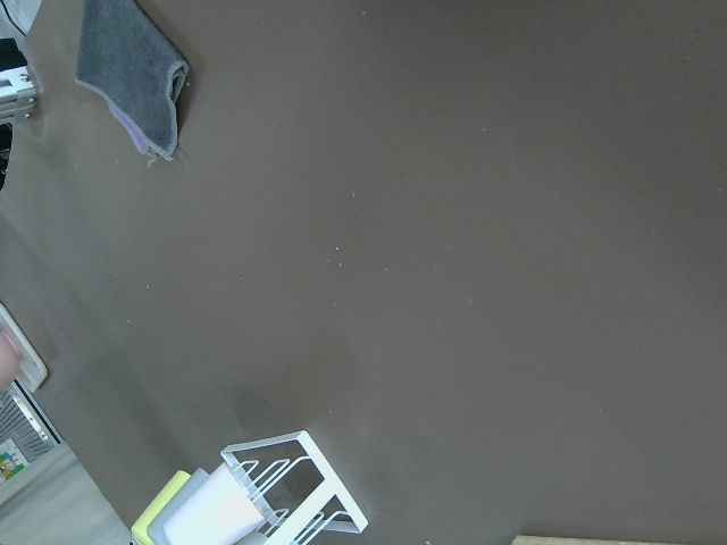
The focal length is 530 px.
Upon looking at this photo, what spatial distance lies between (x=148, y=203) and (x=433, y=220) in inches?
14.38

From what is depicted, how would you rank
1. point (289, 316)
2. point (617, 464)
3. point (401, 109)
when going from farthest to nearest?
point (289, 316) → point (617, 464) → point (401, 109)

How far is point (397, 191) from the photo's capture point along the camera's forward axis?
352 millimetres

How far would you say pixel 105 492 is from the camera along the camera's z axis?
60.27 inches

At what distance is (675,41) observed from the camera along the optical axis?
222 mm

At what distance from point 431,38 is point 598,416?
0.25 m

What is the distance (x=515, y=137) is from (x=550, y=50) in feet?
0.15

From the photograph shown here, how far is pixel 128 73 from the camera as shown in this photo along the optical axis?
463mm

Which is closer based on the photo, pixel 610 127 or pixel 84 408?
pixel 610 127

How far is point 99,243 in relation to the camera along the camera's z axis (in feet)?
2.33

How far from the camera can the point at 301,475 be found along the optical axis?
2.110 ft

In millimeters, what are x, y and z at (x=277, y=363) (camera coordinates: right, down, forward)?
(-93, 99, 558)

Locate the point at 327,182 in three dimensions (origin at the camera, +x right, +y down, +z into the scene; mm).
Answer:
(-28, -66, 389)

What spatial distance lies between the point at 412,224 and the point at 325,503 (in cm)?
36.4

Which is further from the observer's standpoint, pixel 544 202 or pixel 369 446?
pixel 369 446

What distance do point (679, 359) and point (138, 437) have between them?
1.01 m

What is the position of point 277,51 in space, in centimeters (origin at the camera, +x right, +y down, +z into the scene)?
(-6.0, -15.1, 36.1)

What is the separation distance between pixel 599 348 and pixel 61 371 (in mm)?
1211

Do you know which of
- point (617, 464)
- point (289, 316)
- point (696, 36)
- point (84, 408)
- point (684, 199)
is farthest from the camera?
point (84, 408)

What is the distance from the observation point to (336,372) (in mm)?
496

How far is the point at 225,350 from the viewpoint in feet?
2.03

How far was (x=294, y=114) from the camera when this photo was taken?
378 millimetres
